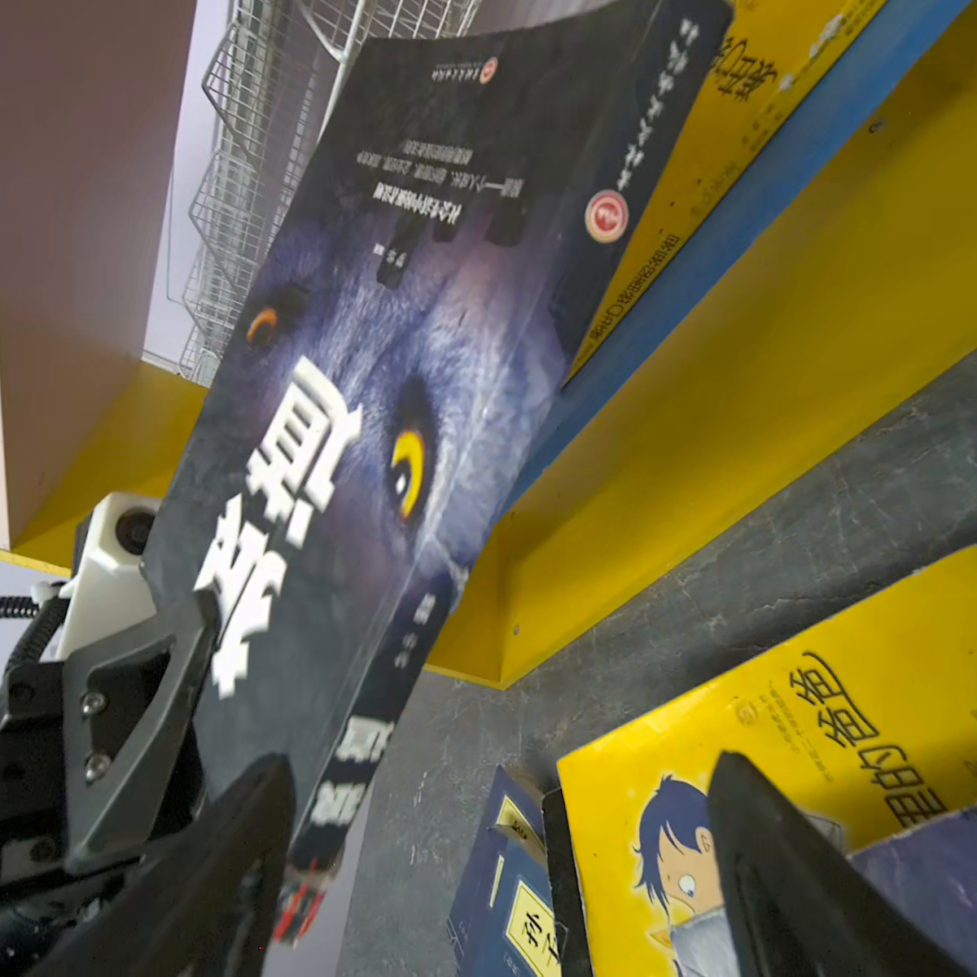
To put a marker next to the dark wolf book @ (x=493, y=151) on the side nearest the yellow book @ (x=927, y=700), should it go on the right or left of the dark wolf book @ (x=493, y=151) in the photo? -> right
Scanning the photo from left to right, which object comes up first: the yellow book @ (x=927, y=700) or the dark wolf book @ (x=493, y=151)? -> the dark wolf book
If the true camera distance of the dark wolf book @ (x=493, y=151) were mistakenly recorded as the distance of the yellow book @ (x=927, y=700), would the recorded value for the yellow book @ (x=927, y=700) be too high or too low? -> too low
